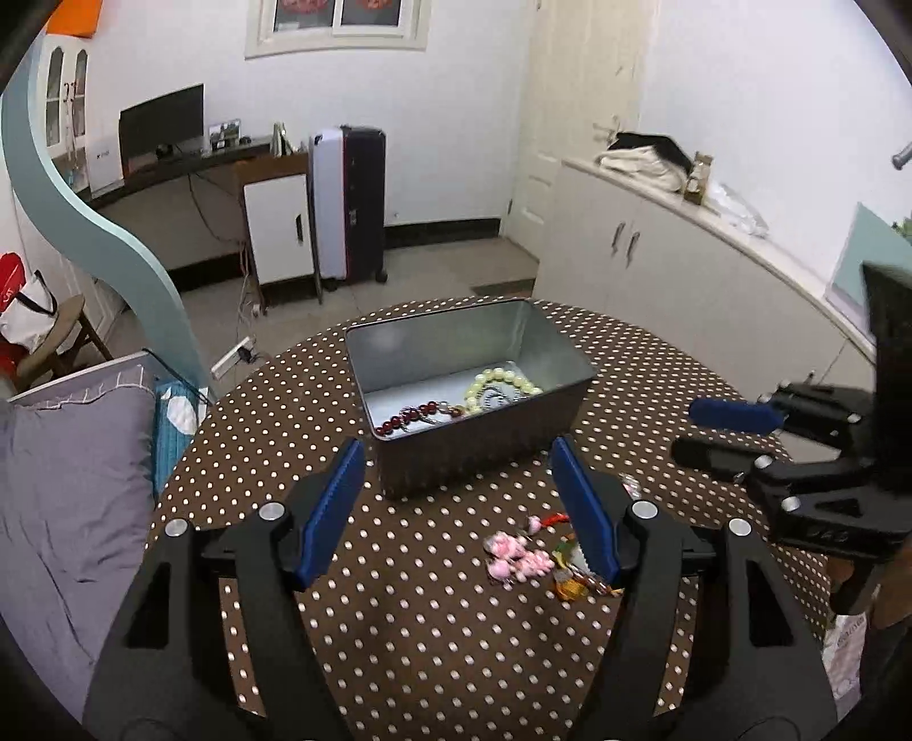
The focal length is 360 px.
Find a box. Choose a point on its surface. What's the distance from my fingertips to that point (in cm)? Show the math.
Where the fingertips would meet: at (458, 446), depth ~ 13.1 cm
Box: at (410, 361), depth ~ 26.5 cm
Forward = object depth - fingertip depth = 26.5 - 13.1 = 13.4 cm
Right of the fingertips ~ -3.6 cm
Down from the fingertips ~ -2.9 cm
Total distance = sqrt(forward**2 + right**2 + down**2) = sqrt(13.4**2 + (-3.6)**2 + (-2.9)**2) = 14.2 cm
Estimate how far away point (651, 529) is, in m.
0.062
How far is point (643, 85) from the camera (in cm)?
110.1
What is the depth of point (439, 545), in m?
0.184
